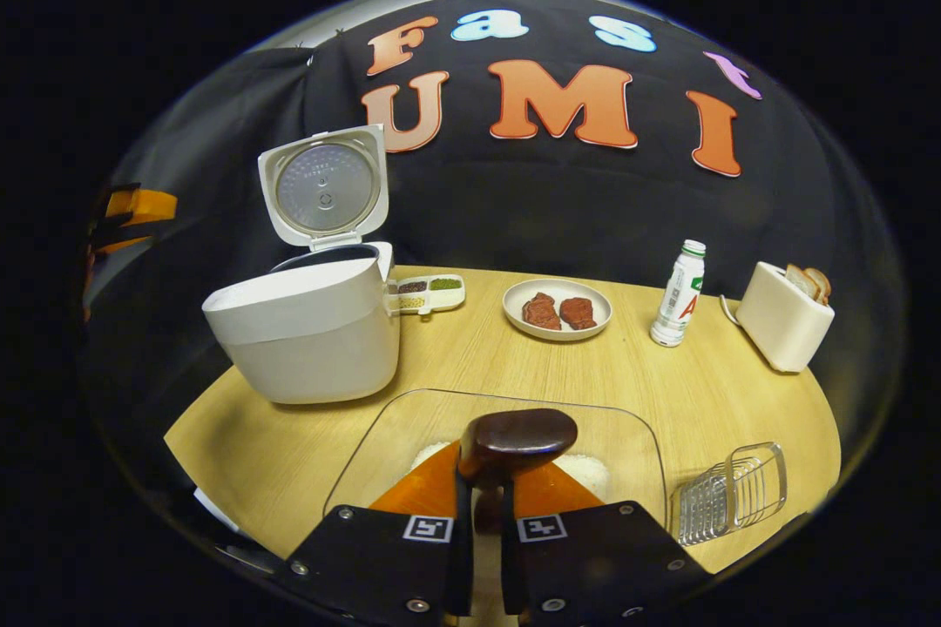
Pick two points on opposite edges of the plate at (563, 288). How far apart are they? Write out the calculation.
Physical size ≈ 20.4 cm
Edges: (504, 310), (611, 310)
Size in the image = 611 - 504 = 107 px
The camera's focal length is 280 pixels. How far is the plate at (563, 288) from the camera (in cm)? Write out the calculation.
Distance = focal length · physical size / size in the image = 280 · 20.4 / 107 = 53.4 cm
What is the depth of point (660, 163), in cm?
46.4
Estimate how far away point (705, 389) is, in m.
0.298
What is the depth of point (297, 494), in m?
0.187
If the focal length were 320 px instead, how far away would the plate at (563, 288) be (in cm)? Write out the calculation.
Distance = focal length · physical size / size in the image = 320 · 20.4 / 107 = 61.0 cm
